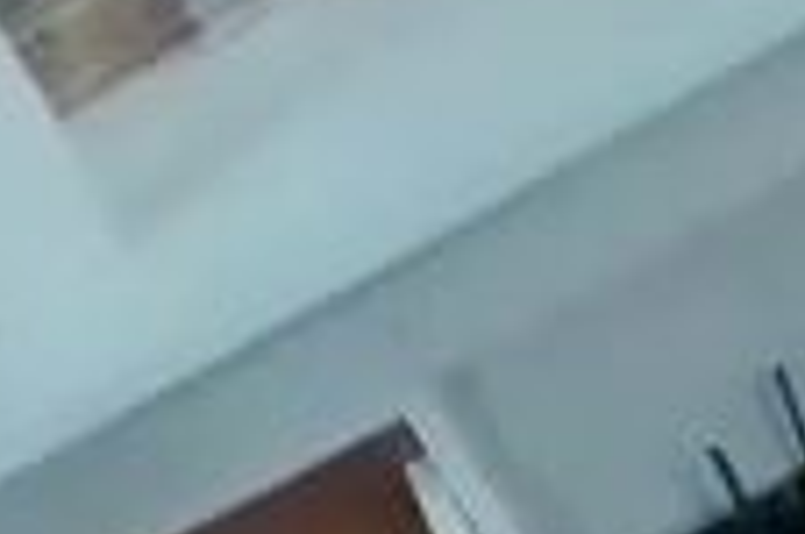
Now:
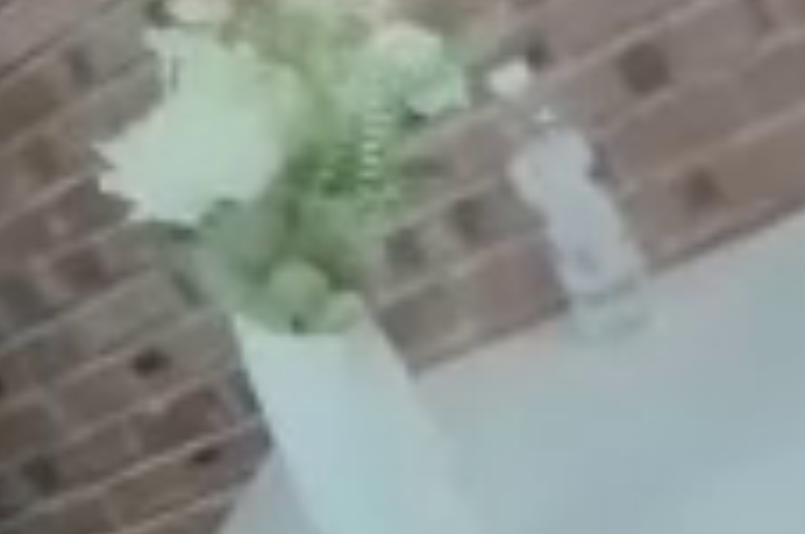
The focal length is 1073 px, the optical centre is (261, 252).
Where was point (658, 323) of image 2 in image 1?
[281, 18]
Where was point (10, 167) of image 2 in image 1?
out of view
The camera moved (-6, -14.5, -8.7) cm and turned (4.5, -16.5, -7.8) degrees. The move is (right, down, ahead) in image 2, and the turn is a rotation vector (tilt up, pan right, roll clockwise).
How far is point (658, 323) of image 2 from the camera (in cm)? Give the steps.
Same point in image 1: (281, 18)
Lens distortion: too large to triangulate
Depth ~ 79.4 cm
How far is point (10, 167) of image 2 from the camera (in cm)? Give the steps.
Same point in image 1: out of view, so can't triangulate
Depth ~ 103.8 cm
